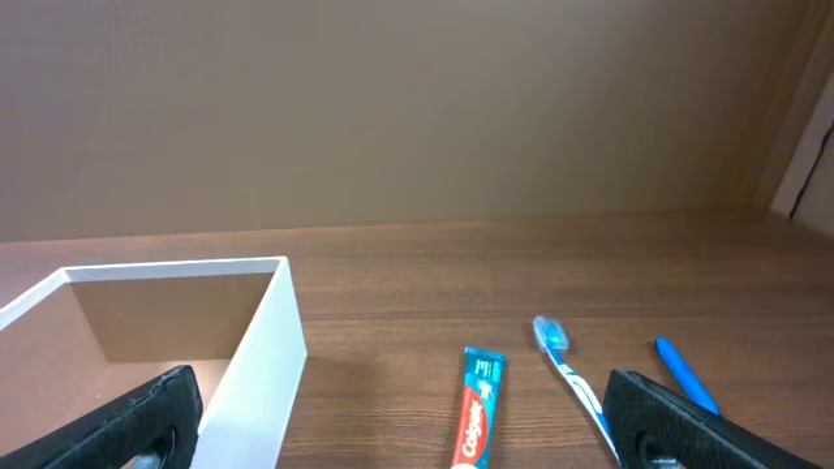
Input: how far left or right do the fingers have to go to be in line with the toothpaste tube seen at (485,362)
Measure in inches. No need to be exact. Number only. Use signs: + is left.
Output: -2
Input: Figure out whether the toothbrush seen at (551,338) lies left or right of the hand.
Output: right
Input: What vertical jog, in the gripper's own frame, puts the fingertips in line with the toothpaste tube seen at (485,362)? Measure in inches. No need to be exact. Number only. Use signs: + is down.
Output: 7
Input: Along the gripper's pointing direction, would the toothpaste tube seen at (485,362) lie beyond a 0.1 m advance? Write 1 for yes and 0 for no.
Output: 1
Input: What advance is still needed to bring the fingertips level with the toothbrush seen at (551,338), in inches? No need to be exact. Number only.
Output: 9
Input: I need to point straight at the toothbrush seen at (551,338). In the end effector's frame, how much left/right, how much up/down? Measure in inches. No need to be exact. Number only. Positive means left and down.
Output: [-5, 7]
